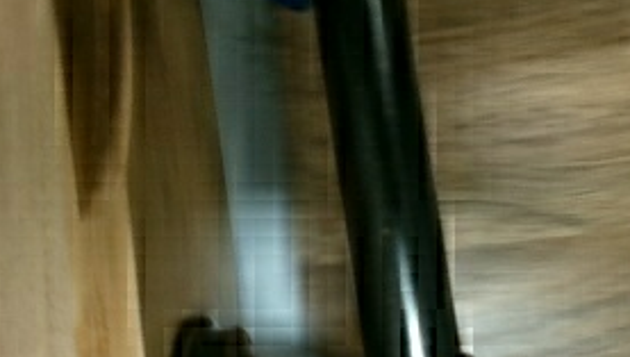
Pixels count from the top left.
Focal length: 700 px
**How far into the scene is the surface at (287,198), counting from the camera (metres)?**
Depth: 0.229 metres.

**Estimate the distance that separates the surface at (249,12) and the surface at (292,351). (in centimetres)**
roughly 11.4 centimetres

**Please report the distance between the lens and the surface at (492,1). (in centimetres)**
It's roughly 22.8 centimetres from the lens.

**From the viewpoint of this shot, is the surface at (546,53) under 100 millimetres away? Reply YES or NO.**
NO

